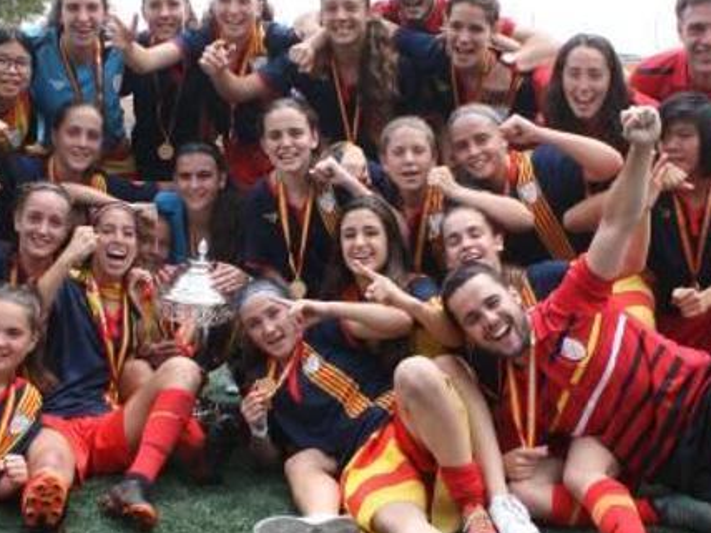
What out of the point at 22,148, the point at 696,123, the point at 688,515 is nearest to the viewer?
the point at 688,515

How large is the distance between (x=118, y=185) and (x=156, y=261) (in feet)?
1.76

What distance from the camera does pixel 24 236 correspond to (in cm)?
429

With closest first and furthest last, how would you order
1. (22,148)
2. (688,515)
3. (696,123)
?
(688,515) → (696,123) → (22,148)

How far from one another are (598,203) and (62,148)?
2.24m

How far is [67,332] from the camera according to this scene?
4.21 metres

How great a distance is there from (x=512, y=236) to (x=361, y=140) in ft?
3.44

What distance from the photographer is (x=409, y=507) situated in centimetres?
334

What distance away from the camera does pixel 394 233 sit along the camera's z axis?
4.11 m

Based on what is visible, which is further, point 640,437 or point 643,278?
point 643,278

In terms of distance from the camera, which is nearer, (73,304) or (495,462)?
(495,462)

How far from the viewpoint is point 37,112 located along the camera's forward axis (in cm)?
509

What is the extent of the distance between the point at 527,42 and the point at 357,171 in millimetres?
1293

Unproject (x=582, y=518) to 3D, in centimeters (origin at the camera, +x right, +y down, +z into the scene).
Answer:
(70, 78, 344)

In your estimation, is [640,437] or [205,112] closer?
[640,437]

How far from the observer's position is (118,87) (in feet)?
17.3

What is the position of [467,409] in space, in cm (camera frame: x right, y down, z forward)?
(35, 45, 350)

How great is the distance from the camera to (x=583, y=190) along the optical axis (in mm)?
4407

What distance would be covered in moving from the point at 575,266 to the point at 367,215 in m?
0.92

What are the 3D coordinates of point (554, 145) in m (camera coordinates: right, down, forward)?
(0.74, -0.45, 4.15)

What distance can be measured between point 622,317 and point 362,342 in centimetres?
97

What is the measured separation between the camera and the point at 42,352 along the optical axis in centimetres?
417

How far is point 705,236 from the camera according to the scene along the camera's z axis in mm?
4183
